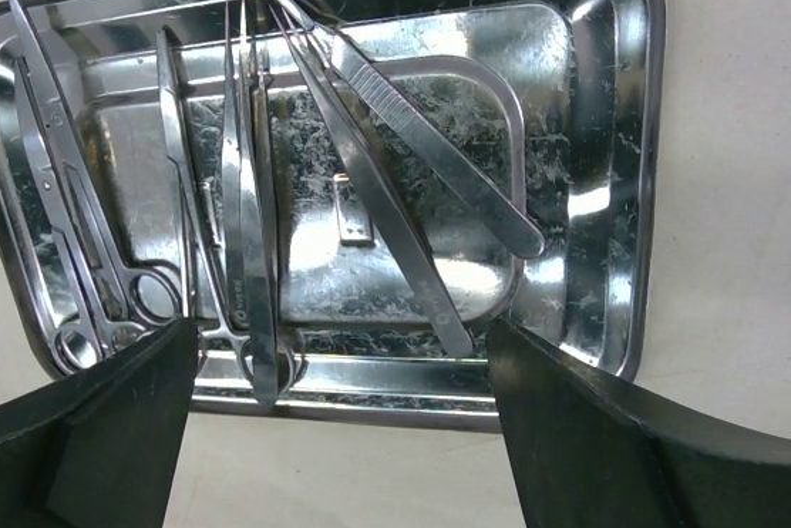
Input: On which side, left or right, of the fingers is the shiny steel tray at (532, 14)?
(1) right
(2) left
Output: 1
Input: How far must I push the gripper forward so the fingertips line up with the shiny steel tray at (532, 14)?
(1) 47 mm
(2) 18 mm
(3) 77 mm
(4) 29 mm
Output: 3
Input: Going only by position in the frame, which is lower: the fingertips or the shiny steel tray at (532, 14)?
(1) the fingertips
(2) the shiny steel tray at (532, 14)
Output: 1
